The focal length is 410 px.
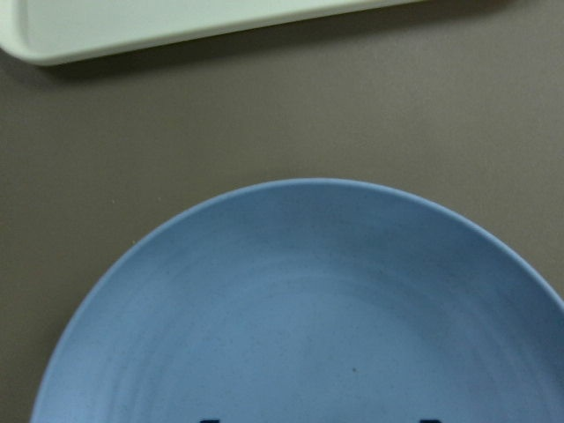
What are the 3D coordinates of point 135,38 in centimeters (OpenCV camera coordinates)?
(-7.6, -8.9, 21.0)

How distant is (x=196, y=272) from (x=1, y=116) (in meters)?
0.14

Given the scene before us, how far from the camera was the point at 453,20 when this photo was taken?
20.6 centimetres

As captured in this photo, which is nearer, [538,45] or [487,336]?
[487,336]

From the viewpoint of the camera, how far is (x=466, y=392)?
0.17m

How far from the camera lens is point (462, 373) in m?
0.17

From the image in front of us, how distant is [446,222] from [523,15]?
12.5 cm

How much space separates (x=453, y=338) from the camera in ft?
0.57

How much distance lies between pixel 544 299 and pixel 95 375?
18.1cm

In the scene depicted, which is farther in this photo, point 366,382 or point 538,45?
point 538,45

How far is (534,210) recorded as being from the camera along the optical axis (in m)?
0.19

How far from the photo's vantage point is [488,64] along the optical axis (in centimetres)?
20.0

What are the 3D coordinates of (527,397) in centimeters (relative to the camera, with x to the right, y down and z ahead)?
(9.8, 7.5, 16.3)

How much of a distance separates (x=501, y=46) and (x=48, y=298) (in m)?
0.25

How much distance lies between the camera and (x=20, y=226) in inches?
8.09

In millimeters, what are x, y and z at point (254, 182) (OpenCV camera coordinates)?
(-14, -13, 199)

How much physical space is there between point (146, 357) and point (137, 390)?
0.01 meters

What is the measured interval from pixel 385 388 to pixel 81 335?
12.8cm

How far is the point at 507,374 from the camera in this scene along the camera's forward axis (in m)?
0.17

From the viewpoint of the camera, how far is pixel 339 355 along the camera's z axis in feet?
0.58
